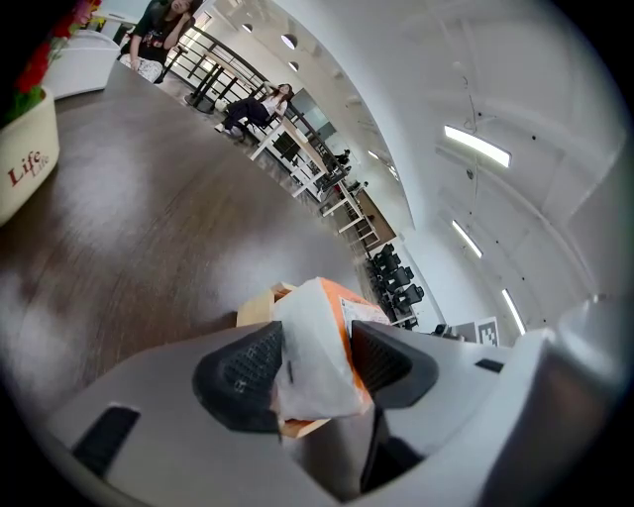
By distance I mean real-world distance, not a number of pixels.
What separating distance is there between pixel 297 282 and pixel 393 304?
3.953 metres

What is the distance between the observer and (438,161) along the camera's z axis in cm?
290.3

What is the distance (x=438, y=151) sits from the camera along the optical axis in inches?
103.52

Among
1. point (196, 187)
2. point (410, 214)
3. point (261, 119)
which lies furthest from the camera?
point (410, 214)

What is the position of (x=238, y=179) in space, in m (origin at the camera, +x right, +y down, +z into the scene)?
(-0.170, -0.155, 0.288)

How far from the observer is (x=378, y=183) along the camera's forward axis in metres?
5.277

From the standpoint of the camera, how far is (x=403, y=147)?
2.730 metres

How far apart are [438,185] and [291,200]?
5046mm

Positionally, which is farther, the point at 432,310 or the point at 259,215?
the point at 432,310

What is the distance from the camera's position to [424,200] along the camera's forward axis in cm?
389.8

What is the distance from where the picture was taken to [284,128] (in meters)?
1.570

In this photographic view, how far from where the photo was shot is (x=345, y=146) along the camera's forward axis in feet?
15.756

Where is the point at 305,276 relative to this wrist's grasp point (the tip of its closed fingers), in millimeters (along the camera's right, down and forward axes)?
(-31, 2, 205)

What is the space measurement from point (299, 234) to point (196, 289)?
0.290 metres

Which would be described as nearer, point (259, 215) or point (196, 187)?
point (196, 187)

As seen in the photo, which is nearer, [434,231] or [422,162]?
[422,162]

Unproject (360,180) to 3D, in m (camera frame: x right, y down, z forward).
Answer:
(1.707, -2.749, 5.441)

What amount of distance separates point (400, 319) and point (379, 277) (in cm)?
133.6

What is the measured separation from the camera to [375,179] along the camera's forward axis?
17.181 feet

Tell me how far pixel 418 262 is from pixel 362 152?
4.449m

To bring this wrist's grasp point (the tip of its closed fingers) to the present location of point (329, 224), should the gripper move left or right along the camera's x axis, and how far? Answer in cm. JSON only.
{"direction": "right", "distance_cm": 28.7}

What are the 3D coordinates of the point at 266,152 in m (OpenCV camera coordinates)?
(-0.969, -1.942, 2.557)

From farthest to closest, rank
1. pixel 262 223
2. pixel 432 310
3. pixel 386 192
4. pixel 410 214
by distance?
pixel 386 192
pixel 410 214
pixel 432 310
pixel 262 223

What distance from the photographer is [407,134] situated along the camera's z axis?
2502 millimetres

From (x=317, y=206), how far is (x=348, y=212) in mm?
2621

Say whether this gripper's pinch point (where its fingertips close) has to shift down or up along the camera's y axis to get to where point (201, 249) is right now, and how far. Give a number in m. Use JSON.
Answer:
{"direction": "up", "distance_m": 0.055}

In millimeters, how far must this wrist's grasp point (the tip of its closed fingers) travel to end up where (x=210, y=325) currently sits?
116
